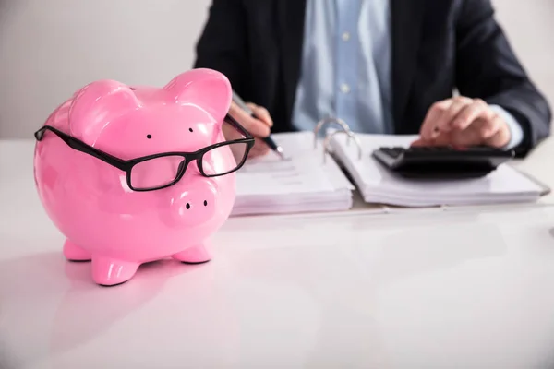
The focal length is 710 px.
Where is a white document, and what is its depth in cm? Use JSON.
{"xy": [292, 180], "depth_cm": 87.5}
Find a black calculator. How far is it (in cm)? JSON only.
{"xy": [442, 161], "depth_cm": 86.5}
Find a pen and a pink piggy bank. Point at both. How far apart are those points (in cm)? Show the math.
Pen: at (253, 115), depth ≈ 98.3 cm
Pink piggy bank: at (139, 171), depth ≈ 62.4 cm
Difference in the image plane ≈ 12.1 cm
Depth difference = 98.3 − 62.4 = 35.9 cm
Distance = √(difference in the image plane² + depth difference²) = √(12.1² + 35.9²) = 37.9 cm
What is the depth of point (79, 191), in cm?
63.1
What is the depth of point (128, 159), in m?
0.621
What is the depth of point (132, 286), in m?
0.681
